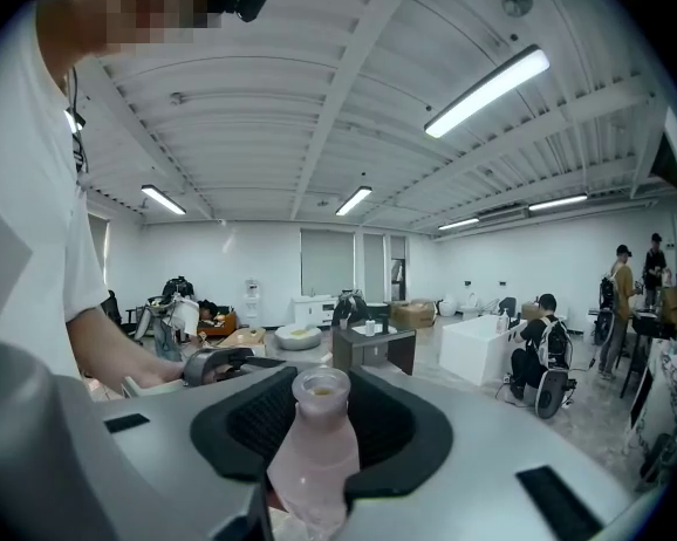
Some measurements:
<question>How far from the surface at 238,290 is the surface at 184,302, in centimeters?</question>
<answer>About 240.6 centimeters apart.</answer>
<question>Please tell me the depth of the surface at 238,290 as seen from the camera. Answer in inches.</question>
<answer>I'd estimate 149.5 inches.</answer>
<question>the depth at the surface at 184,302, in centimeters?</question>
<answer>Approximately 150.1 centimeters.</answer>
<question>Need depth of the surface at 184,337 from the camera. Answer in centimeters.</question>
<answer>The camera is 264.6 centimeters from the surface at 184,337.</answer>
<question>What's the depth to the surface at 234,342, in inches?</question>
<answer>Depth: 74.3 inches.</answer>
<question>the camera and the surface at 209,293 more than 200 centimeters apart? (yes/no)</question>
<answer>Yes.</answer>
